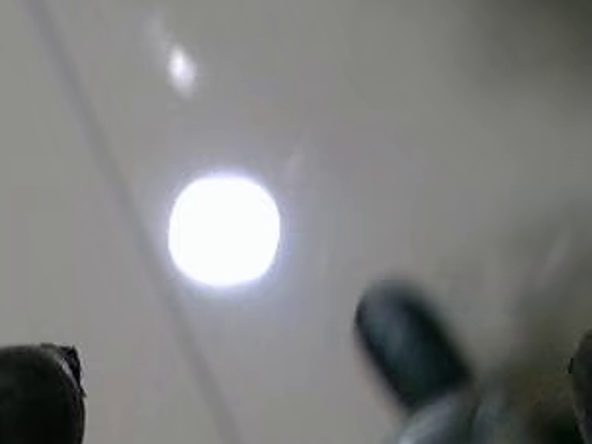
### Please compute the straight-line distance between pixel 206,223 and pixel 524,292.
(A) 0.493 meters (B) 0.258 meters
B

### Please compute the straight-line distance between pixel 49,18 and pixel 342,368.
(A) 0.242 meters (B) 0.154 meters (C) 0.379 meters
C

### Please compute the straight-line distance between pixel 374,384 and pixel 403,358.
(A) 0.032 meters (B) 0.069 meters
A

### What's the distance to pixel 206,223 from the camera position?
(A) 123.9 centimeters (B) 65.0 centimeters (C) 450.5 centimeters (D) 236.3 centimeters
B

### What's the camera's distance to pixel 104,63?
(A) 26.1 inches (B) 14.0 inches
A

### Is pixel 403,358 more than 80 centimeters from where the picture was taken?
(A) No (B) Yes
A

